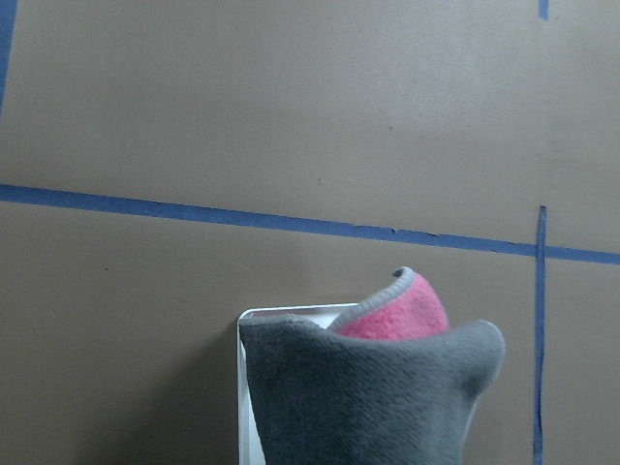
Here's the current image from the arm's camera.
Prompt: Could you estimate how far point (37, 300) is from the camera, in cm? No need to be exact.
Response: Around 26 centimetres.

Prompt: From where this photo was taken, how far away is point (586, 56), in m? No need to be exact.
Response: It's roughly 0.41 metres from the lens.

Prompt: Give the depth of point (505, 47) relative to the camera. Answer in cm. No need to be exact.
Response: I'd say 38 centimetres.

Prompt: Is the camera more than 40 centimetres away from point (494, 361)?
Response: no

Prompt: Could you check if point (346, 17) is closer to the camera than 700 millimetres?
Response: yes

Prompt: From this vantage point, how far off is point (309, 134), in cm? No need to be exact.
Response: 32 centimetres from the camera.

